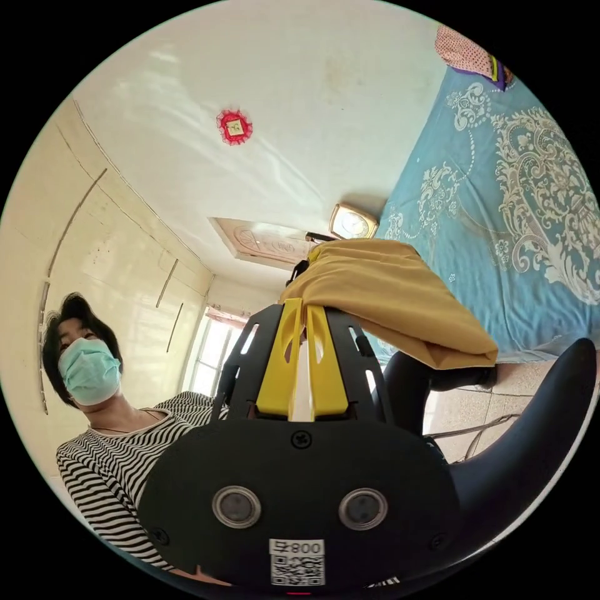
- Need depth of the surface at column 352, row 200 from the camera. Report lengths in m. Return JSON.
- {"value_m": 1.14}
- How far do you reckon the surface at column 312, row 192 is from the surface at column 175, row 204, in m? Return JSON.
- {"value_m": 1.70}
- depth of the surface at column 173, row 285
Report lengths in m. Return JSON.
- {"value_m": 2.63}
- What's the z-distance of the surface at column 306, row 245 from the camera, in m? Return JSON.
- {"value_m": 2.02}
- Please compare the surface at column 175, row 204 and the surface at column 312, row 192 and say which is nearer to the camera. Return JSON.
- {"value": "surface at column 312, row 192"}
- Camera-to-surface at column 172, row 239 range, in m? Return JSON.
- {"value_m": 2.33}
